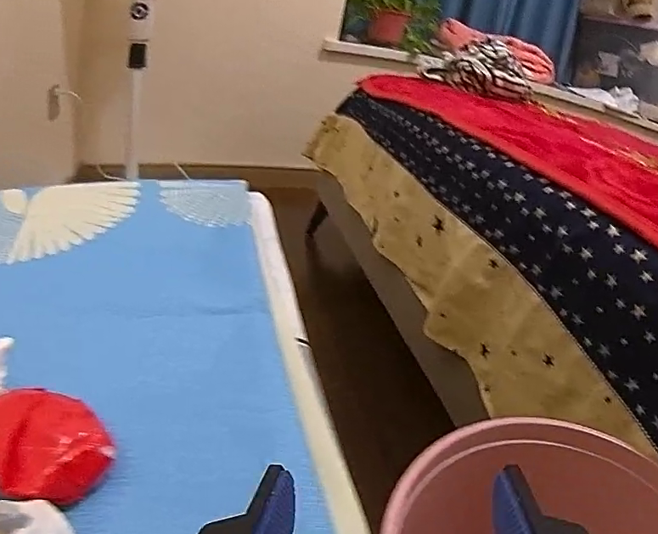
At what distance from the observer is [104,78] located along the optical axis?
1380mm

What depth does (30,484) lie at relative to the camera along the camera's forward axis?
0.655 feet

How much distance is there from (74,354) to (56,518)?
0.150m

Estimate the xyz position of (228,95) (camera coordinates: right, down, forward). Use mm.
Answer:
(-308, -520, 1507)

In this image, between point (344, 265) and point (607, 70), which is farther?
point (607, 70)

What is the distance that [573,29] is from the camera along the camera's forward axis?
2.207 metres

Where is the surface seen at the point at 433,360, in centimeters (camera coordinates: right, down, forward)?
(13.5, 12.0, 66.0)

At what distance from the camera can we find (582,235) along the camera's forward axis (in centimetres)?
41.3

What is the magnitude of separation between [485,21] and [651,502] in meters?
2.298

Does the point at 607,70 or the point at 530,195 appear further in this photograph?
the point at 607,70

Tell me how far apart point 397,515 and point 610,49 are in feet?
8.130

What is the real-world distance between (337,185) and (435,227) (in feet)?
1.660

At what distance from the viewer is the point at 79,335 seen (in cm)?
34.0

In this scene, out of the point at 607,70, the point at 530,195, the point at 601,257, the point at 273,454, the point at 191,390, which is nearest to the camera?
the point at 273,454

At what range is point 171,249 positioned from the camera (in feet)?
1.501

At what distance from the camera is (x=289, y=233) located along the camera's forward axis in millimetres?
1412

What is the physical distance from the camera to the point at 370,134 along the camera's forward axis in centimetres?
96.3
